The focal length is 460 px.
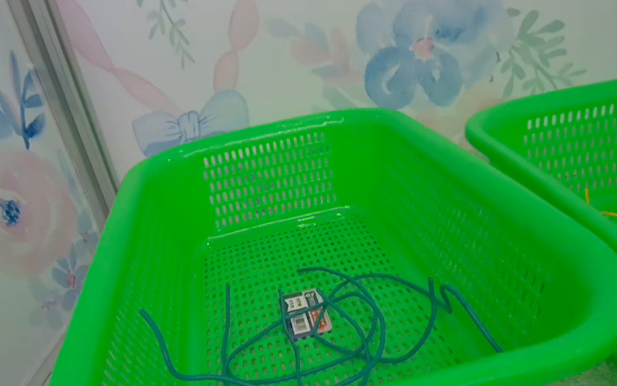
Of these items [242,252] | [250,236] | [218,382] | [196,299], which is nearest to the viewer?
[218,382]

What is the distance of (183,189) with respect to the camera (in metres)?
0.465

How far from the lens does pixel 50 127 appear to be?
51.8 centimetres

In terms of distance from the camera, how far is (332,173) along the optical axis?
1.646 ft

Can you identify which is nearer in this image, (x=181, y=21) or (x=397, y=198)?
(x=397, y=198)

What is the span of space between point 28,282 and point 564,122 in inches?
20.57

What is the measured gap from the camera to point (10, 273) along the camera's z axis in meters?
0.416

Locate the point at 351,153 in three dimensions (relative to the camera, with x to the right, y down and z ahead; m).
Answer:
(0.044, -0.036, 0.494)

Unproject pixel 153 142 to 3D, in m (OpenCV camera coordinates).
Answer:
(-0.188, -0.053, 0.566)

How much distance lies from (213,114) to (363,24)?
188 mm

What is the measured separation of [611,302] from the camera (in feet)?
0.600

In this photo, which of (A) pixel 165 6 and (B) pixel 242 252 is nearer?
(B) pixel 242 252

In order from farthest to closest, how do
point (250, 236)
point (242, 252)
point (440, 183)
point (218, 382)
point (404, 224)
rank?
point (250, 236)
point (242, 252)
point (404, 224)
point (440, 183)
point (218, 382)

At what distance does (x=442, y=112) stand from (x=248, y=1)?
235 mm

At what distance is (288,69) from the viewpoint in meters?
0.529

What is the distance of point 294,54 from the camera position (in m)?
0.524

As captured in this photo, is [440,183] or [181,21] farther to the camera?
[181,21]

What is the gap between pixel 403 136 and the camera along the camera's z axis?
1.368 feet

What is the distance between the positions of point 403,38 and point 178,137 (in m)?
0.273

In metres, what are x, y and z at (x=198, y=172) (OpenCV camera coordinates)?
(-0.113, -0.017, 0.473)

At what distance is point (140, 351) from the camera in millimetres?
259

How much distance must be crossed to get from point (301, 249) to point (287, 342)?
12.8 cm

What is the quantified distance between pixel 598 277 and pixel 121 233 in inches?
11.12
